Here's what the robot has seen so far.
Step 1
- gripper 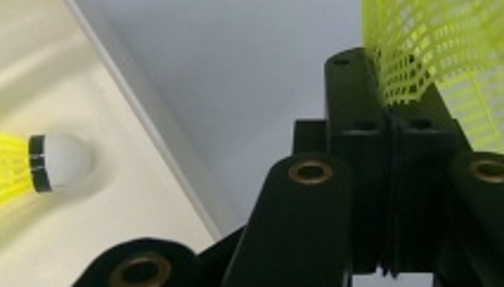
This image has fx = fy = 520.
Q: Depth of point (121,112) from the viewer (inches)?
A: 10.7 in
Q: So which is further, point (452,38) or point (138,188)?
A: Point (138,188)
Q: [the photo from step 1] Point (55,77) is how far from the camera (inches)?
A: 10.9 in
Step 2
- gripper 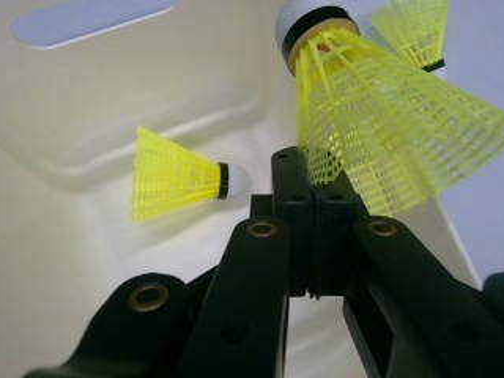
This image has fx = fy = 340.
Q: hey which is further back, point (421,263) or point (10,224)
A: Point (10,224)
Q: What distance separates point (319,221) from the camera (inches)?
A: 3.4 in
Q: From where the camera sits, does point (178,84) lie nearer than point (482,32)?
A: Yes
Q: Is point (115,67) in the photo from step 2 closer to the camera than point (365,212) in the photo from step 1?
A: No
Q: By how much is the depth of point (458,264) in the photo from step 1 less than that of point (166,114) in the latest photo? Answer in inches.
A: 7.6 in
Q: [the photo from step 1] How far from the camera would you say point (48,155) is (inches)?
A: 9.6 in
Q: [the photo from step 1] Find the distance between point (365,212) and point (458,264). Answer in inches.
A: 0.7 in
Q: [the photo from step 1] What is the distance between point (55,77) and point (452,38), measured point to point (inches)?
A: 9.2 in
